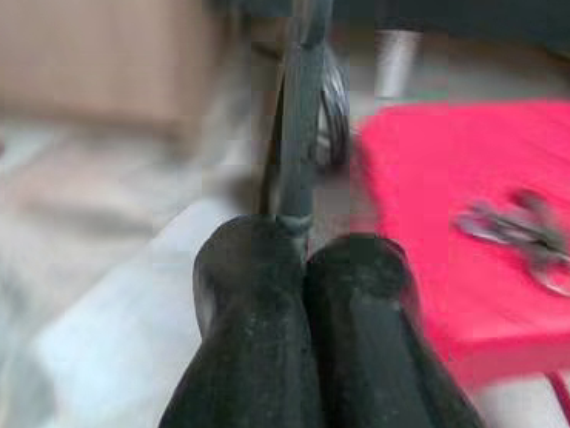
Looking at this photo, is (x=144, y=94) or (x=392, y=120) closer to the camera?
(x=392, y=120)

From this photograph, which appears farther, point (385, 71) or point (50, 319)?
point (385, 71)

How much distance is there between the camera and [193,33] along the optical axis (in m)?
1.052

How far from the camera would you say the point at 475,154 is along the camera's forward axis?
579 millimetres

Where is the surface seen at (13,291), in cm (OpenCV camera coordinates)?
(-42.3, 12.1, 95.4)

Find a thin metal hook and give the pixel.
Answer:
[301,40]

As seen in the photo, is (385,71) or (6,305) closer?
(6,305)

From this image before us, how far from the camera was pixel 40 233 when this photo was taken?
1.031 m

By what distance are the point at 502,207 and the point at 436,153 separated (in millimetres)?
80

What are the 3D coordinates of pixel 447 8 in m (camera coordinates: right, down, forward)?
(0.269, -0.341, 1.065)

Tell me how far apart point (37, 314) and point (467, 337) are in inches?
27.42

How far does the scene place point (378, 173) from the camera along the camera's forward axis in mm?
557

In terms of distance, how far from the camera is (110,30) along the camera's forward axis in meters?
0.973

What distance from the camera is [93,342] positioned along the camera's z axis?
90.9 centimetres

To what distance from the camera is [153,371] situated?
2.906 ft

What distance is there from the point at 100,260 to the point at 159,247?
3.82 inches

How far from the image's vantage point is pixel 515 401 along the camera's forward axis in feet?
2.962

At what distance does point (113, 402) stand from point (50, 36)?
58.1cm
